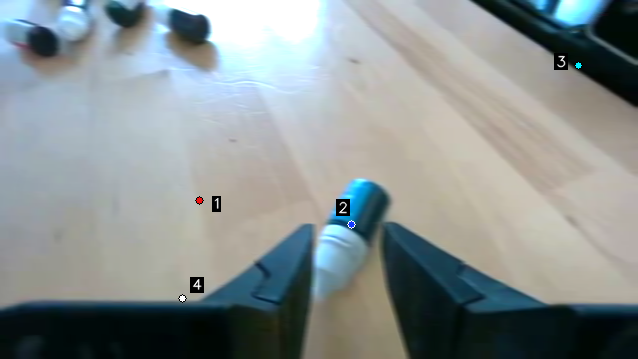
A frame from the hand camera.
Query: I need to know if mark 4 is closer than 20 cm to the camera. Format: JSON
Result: {"estimate": true}
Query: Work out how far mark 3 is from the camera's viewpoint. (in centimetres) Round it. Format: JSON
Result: {"estimate_cm": 20}
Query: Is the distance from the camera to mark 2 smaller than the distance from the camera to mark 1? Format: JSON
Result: {"estimate": true}
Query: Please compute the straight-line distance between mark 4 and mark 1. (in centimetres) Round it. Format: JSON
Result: {"estimate_cm": 5}
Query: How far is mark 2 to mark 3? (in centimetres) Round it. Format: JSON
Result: {"estimate_cm": 20}
